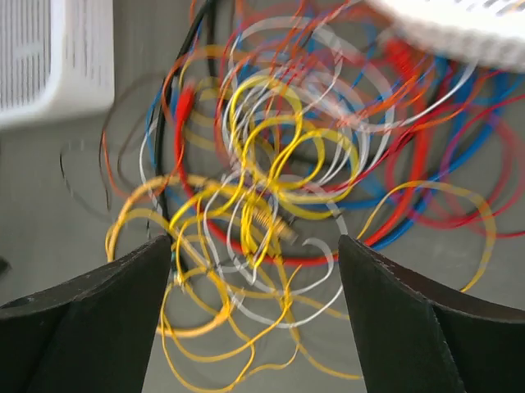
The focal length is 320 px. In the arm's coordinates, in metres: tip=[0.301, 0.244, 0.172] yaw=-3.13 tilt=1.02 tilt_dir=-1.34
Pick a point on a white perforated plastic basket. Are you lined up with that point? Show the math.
White perforated plastic basket: pixel (57, 75)
Where the gripper would land if lowered vertically: (310, 238)
Gap right in the image ≈ -0.185 m
Gap up in the image ≈ 0.130 m
Image right, in the arm's axes = (cos(yaw), sin(yaw)) = (cos(-3.13), sin(-3.13)) = (-1.000, -0.012)
Image up, in the arm's axes = (-sin(yaw), cos(yaw)) = (0.012, -1.000)
Move = gap right × image right + gap up × image up = -0.185 × (-1.000, -0.012) + 0.130 × (0.012, -1.000) = (0.187, -0.128) m
Target = tip + move = (0.301, 0.244) + (0.187, -0.128) = (0.488, 0.116) m
Distance to move = √(0.187² + (-0.128)²) = 0.227 m
Lined up (within 0.02 m)? 0.227 ≥ 0.02, so no
